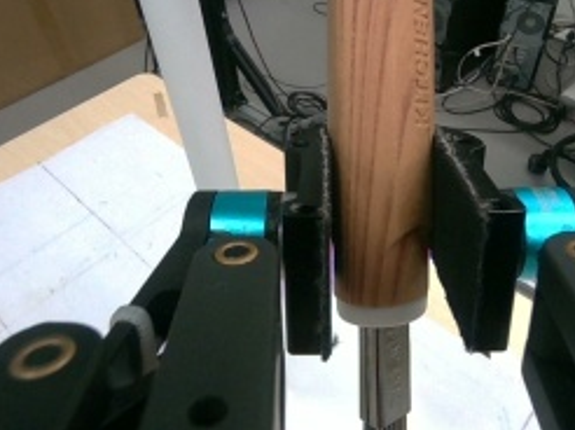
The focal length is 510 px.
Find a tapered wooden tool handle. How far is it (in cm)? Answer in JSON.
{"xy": [379, 40], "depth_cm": 9.4}
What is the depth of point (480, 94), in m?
1.775
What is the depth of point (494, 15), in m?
1.732
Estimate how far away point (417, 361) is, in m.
0.428
